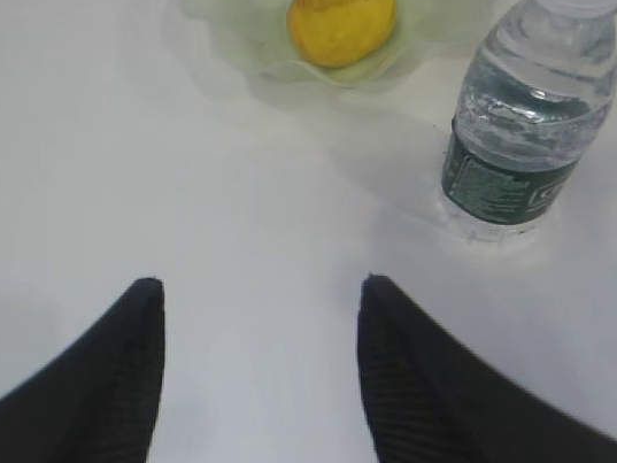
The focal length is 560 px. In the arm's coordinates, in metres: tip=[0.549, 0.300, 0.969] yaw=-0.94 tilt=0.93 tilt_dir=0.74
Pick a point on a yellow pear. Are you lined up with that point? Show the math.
Yellow pear: at (340, 6)
Where the gripper would land, going straight down: (308, 439)
Error right in the image ~ 0.035 m
Error up in the image ~ 0.243 m
Image right, in the arm's axes = (cos(yaw), sin(yaw)) = (cos(-0.94), sin(-0.94)) = (0.590, -0.808)
Image up, in the arm's axes = (-sin(yaw), cos(yaw)) = (0.808, 0.590)
Move = error right * image right + error up * image up = 0.035 * (0.590, -0.808) + 0.243 * (0.808, 0.590) = (0.217, 0.115) m
Goal = tip + move = (0.549, 0.300) + (0.217, 0.115) = (0.766, 0.415) m
Length of the move = sqrt(0.217**2 + 0.115**2) = 0.246 m
Lined up (within 0.02 m)? 0.246 >= 0.02, so no
